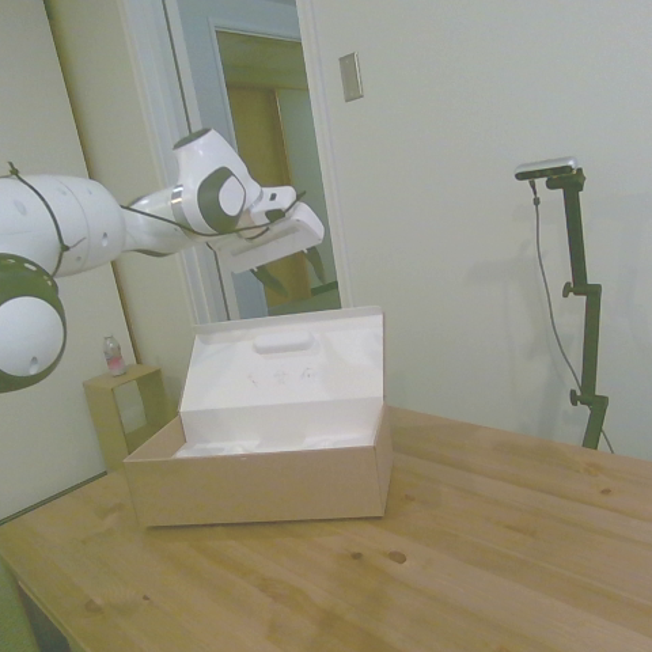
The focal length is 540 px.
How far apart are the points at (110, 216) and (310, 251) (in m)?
0.413
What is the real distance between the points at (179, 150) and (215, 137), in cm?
5.5
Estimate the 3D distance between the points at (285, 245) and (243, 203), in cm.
14.3
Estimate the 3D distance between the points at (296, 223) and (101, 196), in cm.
36.6
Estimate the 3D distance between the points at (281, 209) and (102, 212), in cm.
33.4
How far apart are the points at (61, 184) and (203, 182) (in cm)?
22.9
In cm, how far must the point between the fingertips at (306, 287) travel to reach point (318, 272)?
5.7
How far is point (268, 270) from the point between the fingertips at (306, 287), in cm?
8.1
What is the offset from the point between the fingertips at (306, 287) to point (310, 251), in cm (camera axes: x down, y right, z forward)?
-5.8, 1.7, -7.8
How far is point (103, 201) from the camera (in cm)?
58.7
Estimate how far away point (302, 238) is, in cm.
93.5
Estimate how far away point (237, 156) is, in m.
0.845
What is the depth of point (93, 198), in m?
0.575
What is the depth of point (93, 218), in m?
0.568
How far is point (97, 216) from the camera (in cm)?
57.3
